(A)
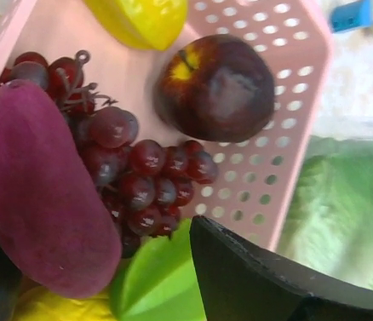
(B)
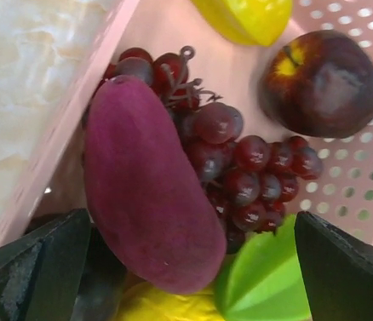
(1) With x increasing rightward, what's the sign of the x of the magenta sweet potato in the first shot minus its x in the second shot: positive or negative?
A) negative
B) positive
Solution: A)
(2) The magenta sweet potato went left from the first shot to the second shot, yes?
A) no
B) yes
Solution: A)
